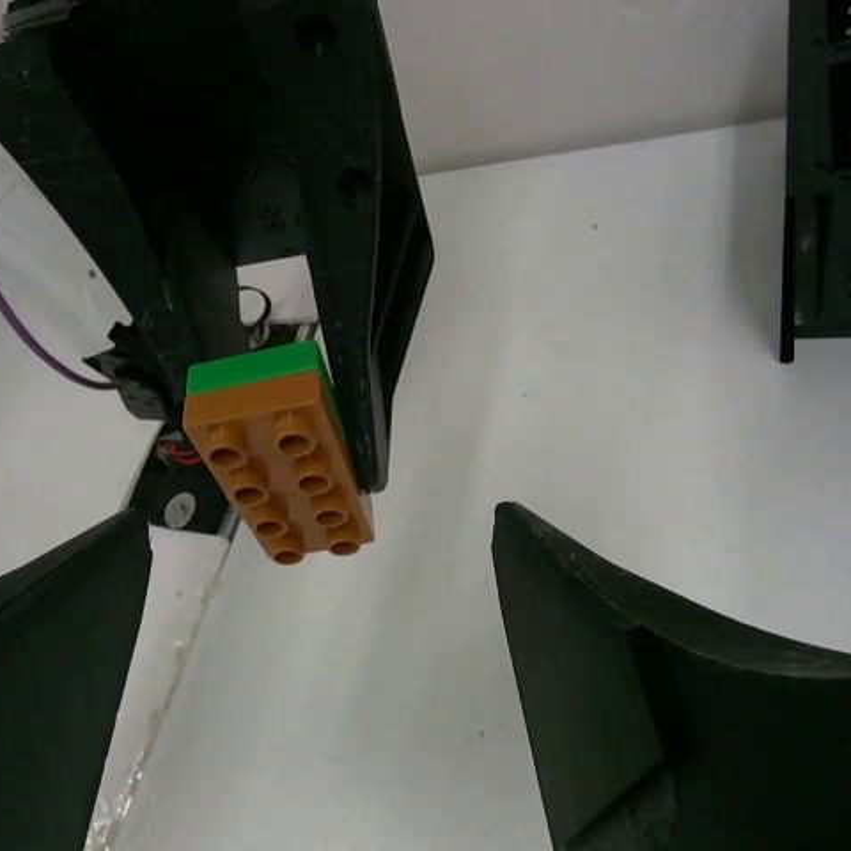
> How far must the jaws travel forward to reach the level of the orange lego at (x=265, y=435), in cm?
2.0 centimetres
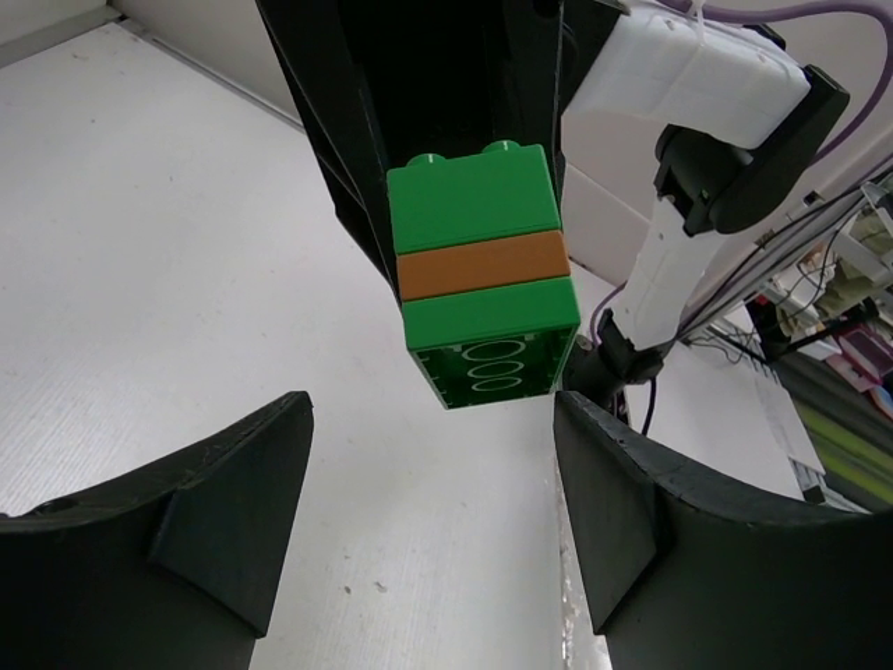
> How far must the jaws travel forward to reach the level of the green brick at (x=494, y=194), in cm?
0.5 centimetres
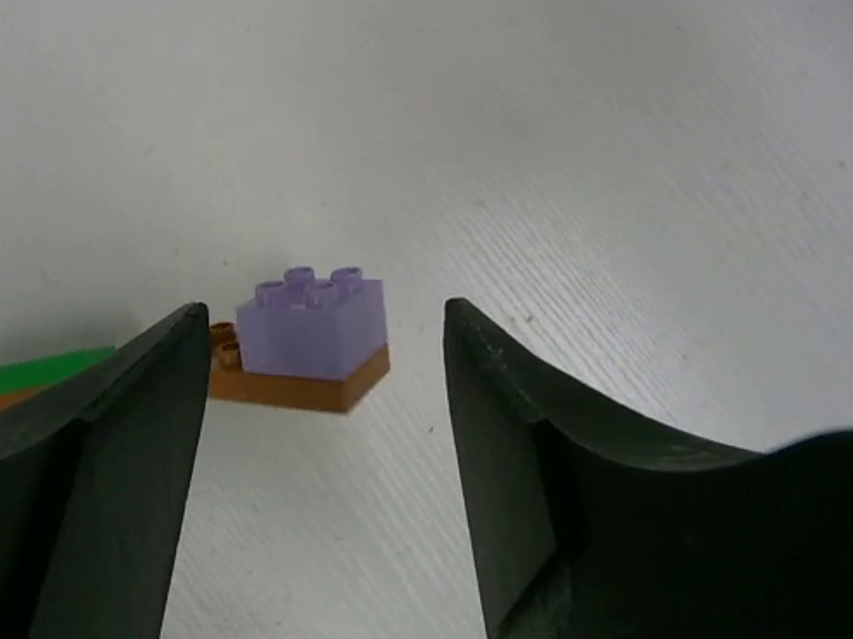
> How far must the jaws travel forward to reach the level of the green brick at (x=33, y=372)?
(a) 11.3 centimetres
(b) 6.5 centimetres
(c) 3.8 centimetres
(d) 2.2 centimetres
c
